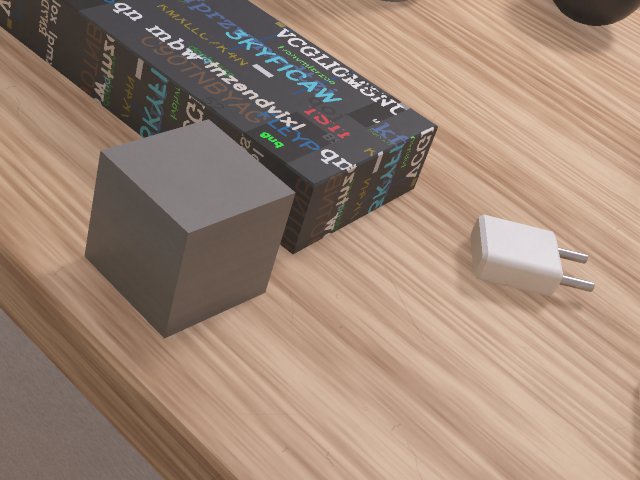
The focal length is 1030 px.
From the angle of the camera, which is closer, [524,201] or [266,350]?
[266,350]

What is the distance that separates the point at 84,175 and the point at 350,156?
109mm

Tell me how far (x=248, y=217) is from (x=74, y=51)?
0.157 m

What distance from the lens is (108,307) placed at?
1.198 feet

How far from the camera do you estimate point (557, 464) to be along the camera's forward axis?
362 millimetres

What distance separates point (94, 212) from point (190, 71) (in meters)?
0.093

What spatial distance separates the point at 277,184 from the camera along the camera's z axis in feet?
1.194

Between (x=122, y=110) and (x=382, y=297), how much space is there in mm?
144

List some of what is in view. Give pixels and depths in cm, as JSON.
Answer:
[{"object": "cube", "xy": [185, 224], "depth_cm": 33.4}]

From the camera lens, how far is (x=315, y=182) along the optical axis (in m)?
0.393

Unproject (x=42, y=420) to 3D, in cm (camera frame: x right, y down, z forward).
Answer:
(-36.6, 23.8, 135.9)

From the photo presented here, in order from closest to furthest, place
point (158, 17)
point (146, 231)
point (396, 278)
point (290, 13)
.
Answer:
1. point (146, 231)
2. point (396, 278)
3. point (158, 17)
4. point (290, 13)

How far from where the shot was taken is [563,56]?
0.628 m

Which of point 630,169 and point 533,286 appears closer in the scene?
point 533,286

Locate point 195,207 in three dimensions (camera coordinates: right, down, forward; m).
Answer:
(-0.041, -0.011, 0.342)

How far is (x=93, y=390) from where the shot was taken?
1.188 feet

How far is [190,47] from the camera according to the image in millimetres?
448

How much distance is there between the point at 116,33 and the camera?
44.1 centimetres
